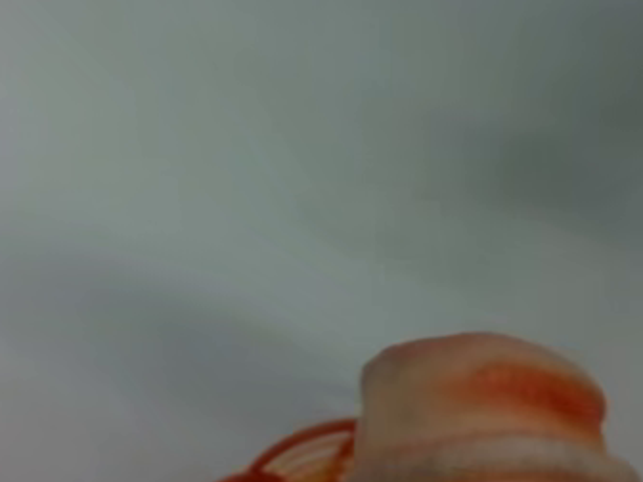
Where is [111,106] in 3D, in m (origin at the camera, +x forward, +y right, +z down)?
(0.438, -0.080, -0.052)

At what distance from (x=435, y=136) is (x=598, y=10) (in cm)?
11.9

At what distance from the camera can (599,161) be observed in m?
0.455

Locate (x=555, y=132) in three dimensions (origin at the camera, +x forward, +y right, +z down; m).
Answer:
(0.463, 0.090, -0.042)

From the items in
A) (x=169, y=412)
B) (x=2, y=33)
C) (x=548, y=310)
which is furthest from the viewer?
(x=2, y=33)

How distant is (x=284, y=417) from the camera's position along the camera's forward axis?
35.8 cm

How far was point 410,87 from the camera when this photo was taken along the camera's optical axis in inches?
18.49

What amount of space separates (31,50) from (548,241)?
211 millimetres

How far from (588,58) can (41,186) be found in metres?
0.235

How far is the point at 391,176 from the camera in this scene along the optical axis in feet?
1.424

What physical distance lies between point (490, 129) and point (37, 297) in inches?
7.45

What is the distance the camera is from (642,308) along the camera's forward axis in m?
0.408

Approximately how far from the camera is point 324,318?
38.5 cm

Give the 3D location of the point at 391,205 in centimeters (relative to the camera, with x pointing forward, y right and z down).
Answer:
(42.4, 2.5, -1.3)

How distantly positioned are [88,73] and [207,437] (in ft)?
0.553

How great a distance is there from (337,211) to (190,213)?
53 millimetres

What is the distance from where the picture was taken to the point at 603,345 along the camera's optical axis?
39.6 cm

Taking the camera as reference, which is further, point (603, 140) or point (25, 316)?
point (603, 140)

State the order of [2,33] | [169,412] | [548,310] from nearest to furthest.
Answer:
1. [169,412]
2. [548,310]
3. [2,33]

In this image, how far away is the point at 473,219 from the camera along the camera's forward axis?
426mm

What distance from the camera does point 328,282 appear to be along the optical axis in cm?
39.6

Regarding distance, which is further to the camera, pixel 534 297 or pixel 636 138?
pixel 636 138
